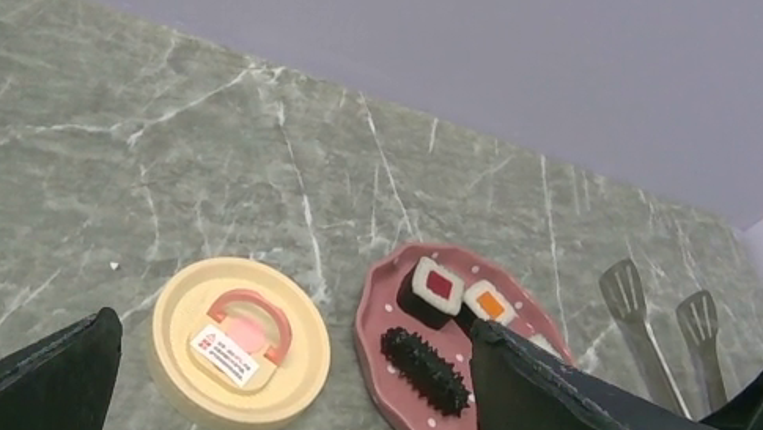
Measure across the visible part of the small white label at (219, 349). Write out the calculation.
Real size ~ 3.9 cm
Edges: (200, 333), (251, 376)
Size in the image = sqrt((251 - 200)**2 + (376 - 333)**2) = 67 px
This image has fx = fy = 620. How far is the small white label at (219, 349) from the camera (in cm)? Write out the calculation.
Depth = focal length * real size / size in the image = 620 * 3.9 / 67 = 36.1 cm
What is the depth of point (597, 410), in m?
0.089
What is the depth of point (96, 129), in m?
0.451
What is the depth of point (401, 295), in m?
0.460
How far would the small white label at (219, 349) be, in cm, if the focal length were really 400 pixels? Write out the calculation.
Depth = focal length * real size / size in the image = 400 * 3.9 / 67 = 23.3 cm
